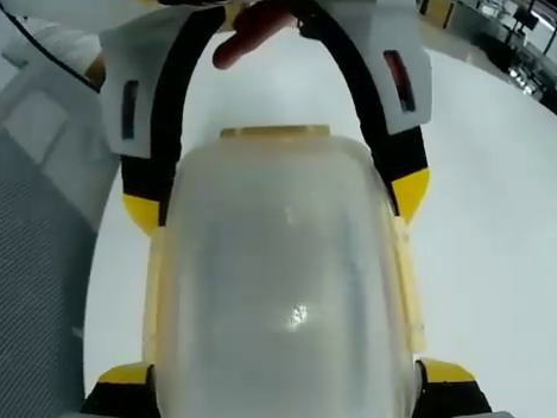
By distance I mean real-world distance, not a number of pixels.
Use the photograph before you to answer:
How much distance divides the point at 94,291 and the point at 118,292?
29 mm

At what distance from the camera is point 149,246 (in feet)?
0.609

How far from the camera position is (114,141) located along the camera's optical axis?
0.093 meters

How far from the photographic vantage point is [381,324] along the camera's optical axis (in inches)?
4.83

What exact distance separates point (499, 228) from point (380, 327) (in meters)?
0.191

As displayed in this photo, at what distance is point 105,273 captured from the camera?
0.569ft

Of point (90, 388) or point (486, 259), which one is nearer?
point (90, 388)

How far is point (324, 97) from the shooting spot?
27.1 cm

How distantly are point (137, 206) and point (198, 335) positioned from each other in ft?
0.256

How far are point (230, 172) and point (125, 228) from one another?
114 mm

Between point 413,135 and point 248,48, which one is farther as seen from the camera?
point 248,48

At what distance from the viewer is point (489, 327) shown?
0.140 metres

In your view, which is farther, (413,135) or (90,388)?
(90,388)

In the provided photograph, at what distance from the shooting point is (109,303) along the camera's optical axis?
0.528ft

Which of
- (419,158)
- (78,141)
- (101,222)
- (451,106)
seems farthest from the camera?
(451,106)

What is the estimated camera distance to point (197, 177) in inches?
6.33

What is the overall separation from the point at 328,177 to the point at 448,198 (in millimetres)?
133

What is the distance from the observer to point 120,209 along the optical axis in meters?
0.204

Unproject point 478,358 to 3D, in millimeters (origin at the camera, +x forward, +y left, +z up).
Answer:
(128, -164, -114)

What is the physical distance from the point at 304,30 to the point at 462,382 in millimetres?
495

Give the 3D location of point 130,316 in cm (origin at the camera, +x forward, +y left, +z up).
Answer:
(15.6, 11.6, -7.8)

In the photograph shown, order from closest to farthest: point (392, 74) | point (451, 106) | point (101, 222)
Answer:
point (392, 74) < point (101, 222) < point (451, 106)

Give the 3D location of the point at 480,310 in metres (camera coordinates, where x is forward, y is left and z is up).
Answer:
(0.148, -0.171, -0.078)
